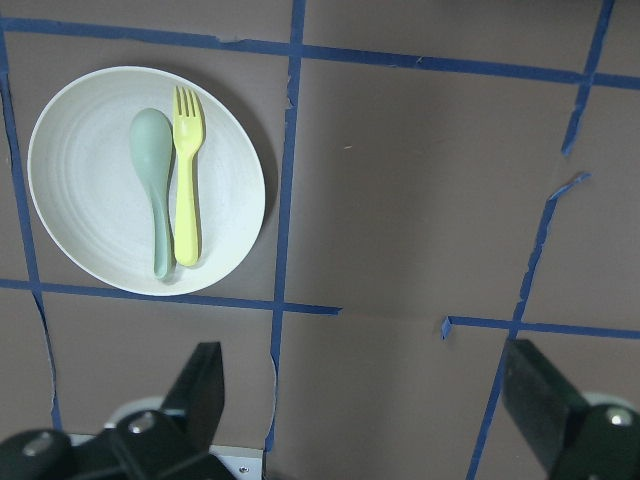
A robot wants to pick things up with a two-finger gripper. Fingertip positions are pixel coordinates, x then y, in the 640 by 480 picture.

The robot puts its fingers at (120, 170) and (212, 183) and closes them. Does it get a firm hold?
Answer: Yes

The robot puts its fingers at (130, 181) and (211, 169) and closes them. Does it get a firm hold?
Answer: Yes

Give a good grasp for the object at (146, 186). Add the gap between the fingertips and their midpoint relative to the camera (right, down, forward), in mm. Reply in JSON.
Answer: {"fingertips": [[118, 183], [220, 179]], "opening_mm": 90, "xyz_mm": [-139, -50, 410]}

